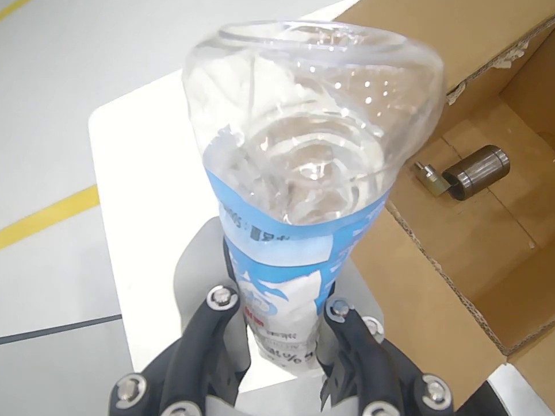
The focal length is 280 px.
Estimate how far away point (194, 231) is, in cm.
47.8
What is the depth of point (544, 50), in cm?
30.9
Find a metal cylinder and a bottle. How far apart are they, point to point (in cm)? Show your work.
Metal cylinder: at (476, 171), depth ≈ 36.1 cm
Bottle: at (307, 173), depth ≈ 7.5 cm
Gap across the image ≈ 25.9 cm
Depth gap = 36.1 - 7.5 = 28.6 cm
Distance = √(gap across the image² + depth gap²) = √(25.9² + 28.6²) = 38.6 cm
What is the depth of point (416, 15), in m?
0.256
